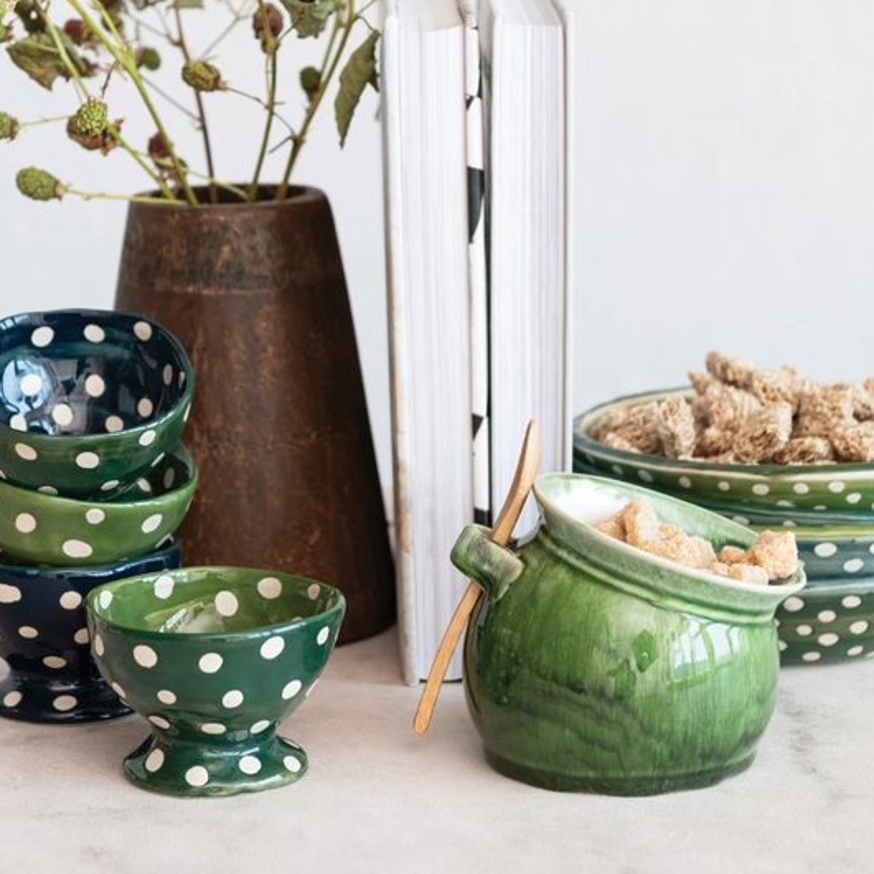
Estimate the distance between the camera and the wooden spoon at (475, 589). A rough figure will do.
roughly 81 cm
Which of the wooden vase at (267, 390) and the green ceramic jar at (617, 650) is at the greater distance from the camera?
the wooden vase
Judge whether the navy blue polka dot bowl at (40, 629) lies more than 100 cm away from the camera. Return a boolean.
false
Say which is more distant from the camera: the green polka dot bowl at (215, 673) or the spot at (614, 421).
the spot at (614, 421)
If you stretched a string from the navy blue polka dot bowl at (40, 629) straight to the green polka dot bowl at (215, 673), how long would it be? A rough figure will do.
roughly 10 cm
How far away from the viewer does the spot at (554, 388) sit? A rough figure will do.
roughly 87 cm
